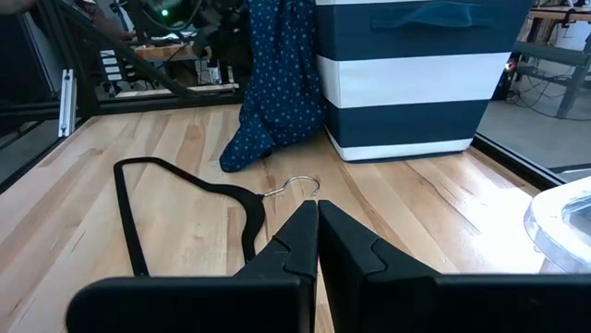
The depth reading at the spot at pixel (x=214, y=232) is 341 millimetres.
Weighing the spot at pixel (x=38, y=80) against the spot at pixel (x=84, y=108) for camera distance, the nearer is the spot at pixel (x=84, y=108).
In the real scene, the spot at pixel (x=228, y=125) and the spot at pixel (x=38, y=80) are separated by 3949 millimetres, point to point.
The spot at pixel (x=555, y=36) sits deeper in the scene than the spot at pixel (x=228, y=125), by 2168 millimetres.
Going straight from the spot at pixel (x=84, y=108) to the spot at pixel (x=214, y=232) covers 538 millimetres.
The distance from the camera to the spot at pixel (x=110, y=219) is 365 millimetres.
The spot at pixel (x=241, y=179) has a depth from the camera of 436 millimetres.
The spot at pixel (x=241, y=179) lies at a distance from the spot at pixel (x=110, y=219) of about 171 millimetres.
